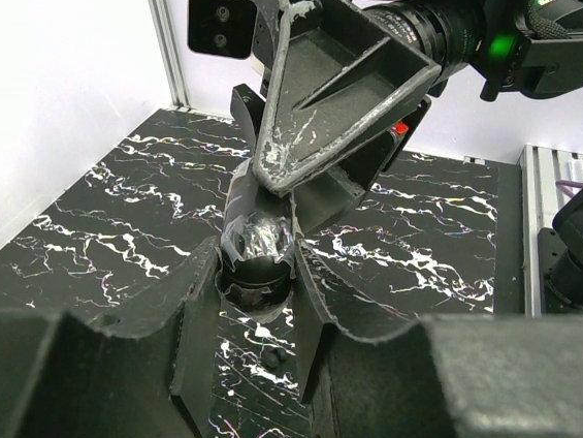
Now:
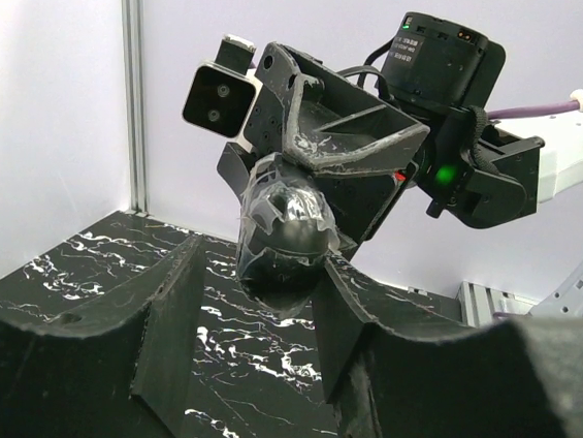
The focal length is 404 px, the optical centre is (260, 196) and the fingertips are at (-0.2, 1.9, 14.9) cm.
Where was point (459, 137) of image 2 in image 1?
[511, 1]
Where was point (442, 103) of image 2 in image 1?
out of view
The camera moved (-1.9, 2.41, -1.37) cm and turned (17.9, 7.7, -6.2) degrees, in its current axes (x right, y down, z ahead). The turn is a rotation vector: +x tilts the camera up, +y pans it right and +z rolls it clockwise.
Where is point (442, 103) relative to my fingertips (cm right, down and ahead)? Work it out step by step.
Same point in image 1: out of view, so can't triangulate
Estimated depth ≈ 25.1 cm
Right of the camera = (x − centre x) × depth ÷ focal length = (442 − 260) × 25.1 ÷ 404 = 11.3 cm
Down from the camera = (y − centre y) × depth ÷ focal length = (103 − 196) × 25.1 ÷ 404 = -5.8 cm
Offset = (right, down, depth) − fingertips = (11.3, -5.8, 25.1) − (-0.2, 1.9, 14.9) = (11.5, -7.7, 10.2) cm
Would closing now pinch that exact spot? no
